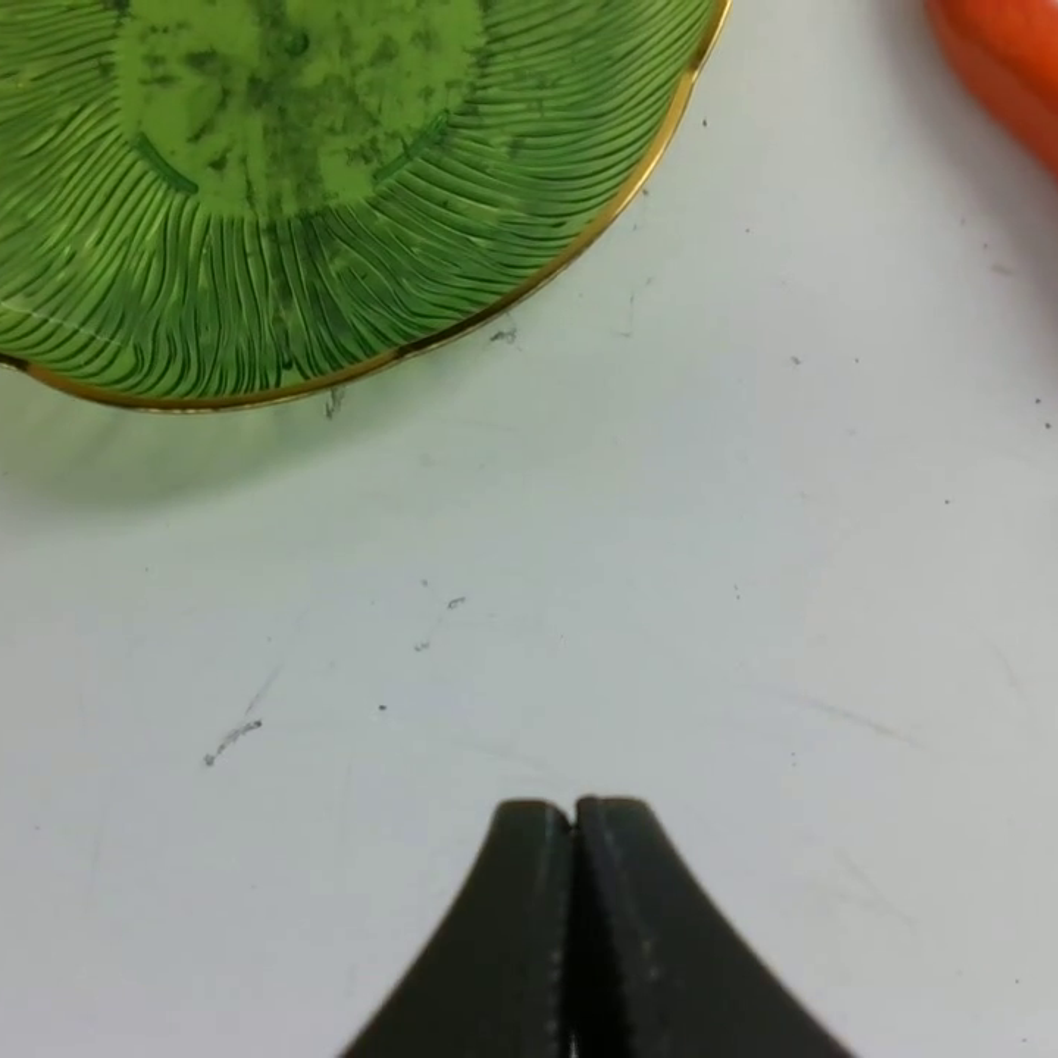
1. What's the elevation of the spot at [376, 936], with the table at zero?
~0.000 m
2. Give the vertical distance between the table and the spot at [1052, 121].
~0.019 m
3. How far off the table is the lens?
~0.306 m
